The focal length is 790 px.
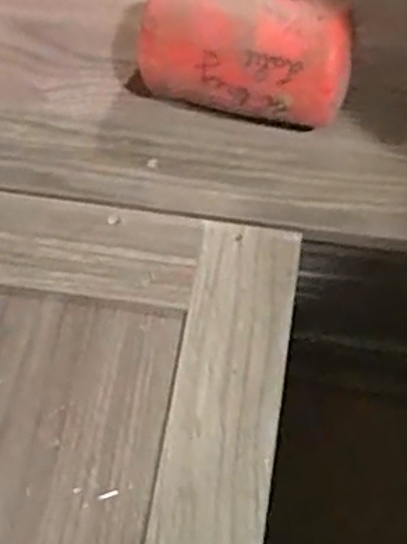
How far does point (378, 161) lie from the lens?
0.41 metres

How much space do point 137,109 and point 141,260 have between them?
93mm

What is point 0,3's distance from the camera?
0.49m

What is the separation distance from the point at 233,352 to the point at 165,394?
0.04m

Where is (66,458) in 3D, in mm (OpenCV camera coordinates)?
(-63, 86, 368)

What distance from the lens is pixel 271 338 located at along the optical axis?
14.98 inches

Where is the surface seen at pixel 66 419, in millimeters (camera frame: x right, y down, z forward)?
(-64, 69, 375)

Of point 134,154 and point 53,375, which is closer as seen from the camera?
point 53,375

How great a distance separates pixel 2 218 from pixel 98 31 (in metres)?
0.14

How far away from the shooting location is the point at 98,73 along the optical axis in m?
0.45

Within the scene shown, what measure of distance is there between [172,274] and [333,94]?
0.12 metres

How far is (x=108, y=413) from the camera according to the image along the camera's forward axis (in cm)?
37.5

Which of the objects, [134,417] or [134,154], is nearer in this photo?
[134,417]

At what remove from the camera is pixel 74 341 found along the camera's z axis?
0.39 metres

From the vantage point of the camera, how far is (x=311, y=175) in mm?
414

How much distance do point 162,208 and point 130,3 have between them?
0.14 m

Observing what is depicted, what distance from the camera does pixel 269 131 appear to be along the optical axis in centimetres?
42.7

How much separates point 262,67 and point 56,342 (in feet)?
0.55

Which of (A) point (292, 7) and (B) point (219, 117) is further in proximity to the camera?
(B) point (219, 117)

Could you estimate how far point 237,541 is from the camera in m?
0.34

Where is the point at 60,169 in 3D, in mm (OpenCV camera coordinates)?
(-76, -55, 425)
